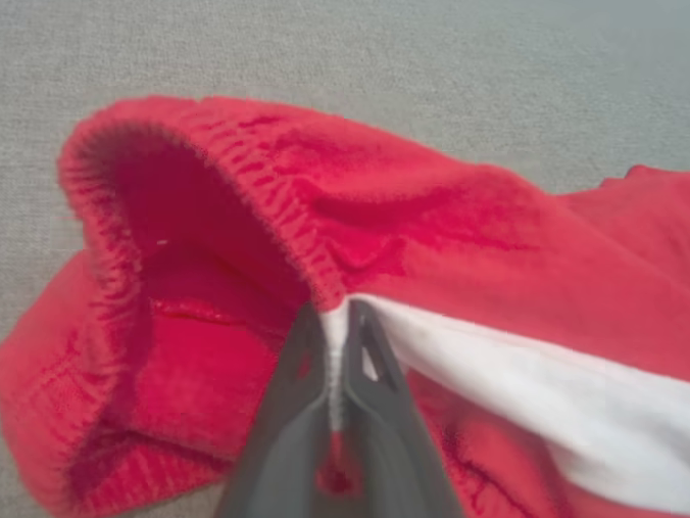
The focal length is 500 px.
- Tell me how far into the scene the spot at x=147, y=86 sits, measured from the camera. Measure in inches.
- Close to 7.5 inches.
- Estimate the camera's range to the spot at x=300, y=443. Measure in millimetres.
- Roughly 70 millimetres from the viewpoint.
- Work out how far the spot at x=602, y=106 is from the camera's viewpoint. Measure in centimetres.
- Its depth is about 26.7 centimetres.
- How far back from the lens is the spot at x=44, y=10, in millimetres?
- 206 millimetres or so.
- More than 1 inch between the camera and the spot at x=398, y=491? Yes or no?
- yes
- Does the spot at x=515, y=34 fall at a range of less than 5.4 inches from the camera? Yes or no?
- no
